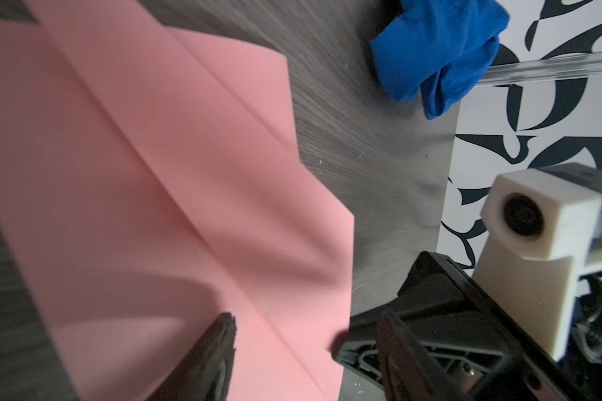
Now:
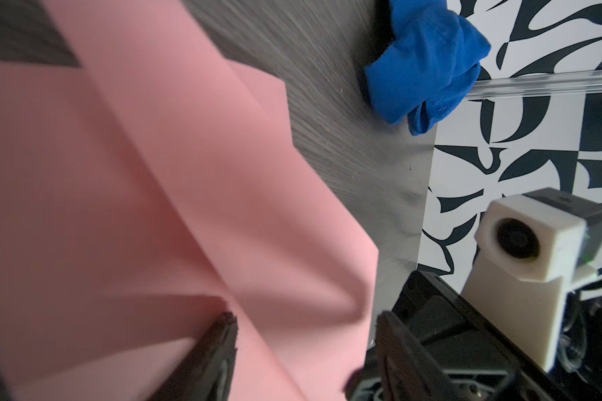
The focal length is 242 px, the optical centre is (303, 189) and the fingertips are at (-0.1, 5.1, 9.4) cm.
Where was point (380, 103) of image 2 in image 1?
[387, 78]
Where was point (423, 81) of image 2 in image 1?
[431, 52]
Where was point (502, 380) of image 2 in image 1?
[498, 361]
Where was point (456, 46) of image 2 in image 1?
[469, 16]
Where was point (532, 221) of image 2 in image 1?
[537, 194]
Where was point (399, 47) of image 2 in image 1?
[406, 18]
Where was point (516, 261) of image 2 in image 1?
[521, 239]
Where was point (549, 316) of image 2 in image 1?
[558, 298]
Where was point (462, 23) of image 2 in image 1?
out of view
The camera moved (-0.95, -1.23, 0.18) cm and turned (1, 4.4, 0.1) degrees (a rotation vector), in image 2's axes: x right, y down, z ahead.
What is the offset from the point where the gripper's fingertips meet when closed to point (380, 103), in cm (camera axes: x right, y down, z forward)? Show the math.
In image 1: (387, 78)
Lens distortion: small, but non-square pixels can throw off triangulation
Depth by eye ≈ 17.1 cm
Right of the camera ≈ 5.5 cm
Down from the camera ≈ -5.7 cm
From the fingertips = (right, down, depth) - fingertips = (5.5, -5.7, 17.1) - (-0.1, 5.1, 9.4) = (5.6, -10.8, 7.7) cm
Between the fingers? no
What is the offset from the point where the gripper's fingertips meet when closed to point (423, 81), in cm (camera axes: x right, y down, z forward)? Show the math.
In image 1: (431, 52)
Lens distortion: small, but non-square pixels can throw off triangulation
Depth by eye ≈ 15.9 cm
Right of the camera ≈ 7.9 cm
Down from the camera ≈ -6.7 cm
From the fingertips = (right, down, depth) - fingertips = (7.9, -6.7, 15.9) - (-0.1, 5.1, 9.4) = (8.0, -11.8, 6.5) cm
Between the fingers? no
